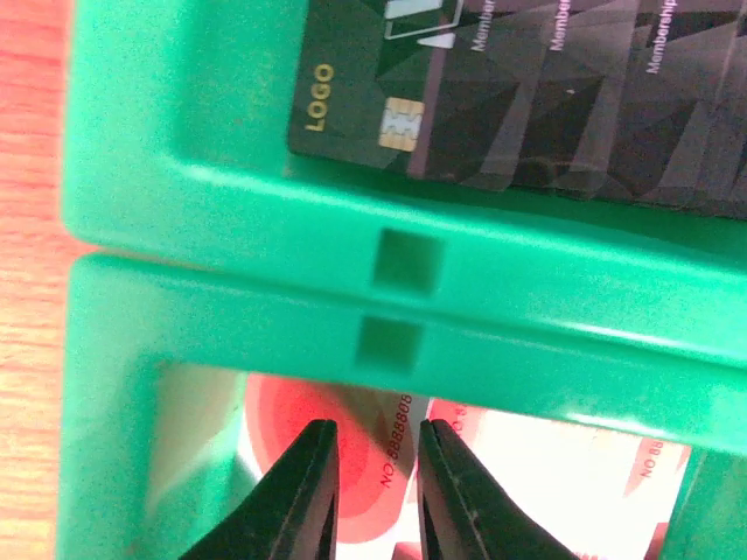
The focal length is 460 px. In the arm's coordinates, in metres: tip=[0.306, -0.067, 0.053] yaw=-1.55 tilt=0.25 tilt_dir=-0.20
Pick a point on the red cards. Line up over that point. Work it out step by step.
Red cards: pixel (291, 408)
Spot straight below the gripper: (372, 410)
Offset right in the picture ≈ -0.020 m
Offset up in the picture ≈ -0.003 m
Picture right, in the arm's axes = (cos(yaw), sin(yaw)) = (cos(-1.55), sin(-1.55)) = (0.021, -1.000)
Picture up, in the arm's axes = (-sin(yaw), cos(yaw)) = (1.000, 0.021)
Move = offset right × picture right + offset up × picture up = -0.020 × (0.021, -1.000) + (-0.003) × (1.000, 0.021) = (-0.003, 0.020) m
Goal = tip + move = (0.306, -0.067) + (-0.003, 0.020) = (0.303, -0.047) m
Length of the move = √((-0.003)² + 0.020²) = 0.02022 m
Lined up already (within 0.02 m)? 0.02022 ≥ 0.02, so no
